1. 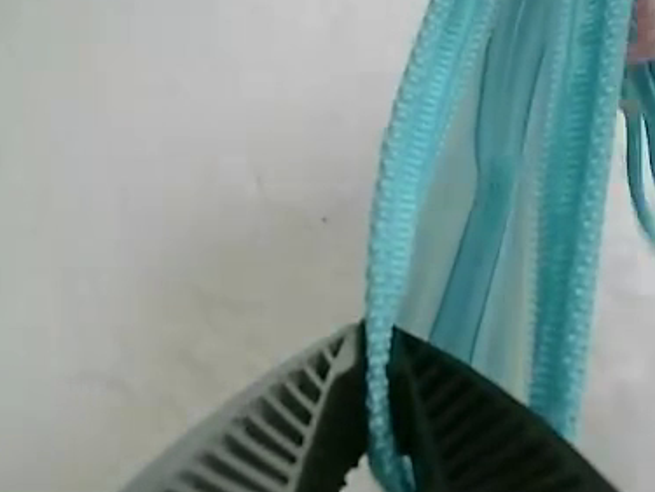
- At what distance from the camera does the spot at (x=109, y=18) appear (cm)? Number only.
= 35.4
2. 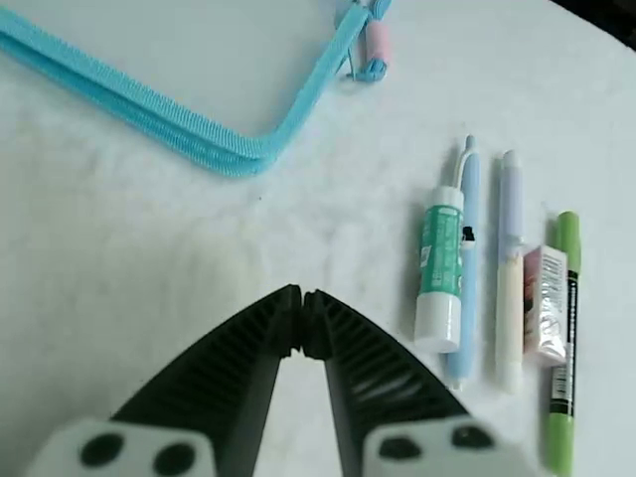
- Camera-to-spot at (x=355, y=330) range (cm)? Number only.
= 11.3
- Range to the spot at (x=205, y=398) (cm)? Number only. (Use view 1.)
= 31.1
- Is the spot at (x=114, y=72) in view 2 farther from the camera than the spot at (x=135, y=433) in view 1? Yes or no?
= No.
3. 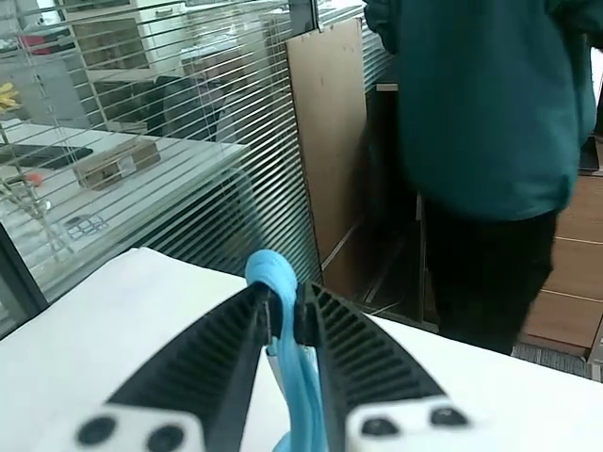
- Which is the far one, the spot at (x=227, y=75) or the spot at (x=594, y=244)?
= spot at (x=594, y=244)
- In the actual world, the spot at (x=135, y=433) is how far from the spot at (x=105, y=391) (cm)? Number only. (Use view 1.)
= 2.1
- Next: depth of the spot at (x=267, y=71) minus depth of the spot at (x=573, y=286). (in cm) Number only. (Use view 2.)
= 4.5
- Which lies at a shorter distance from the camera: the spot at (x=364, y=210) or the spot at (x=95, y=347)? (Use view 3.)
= spot at (x=95, y=347)
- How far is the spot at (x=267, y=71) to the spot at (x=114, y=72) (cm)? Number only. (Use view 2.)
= 9.4
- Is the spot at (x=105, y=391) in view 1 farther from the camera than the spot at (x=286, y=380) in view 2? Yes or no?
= Yes.
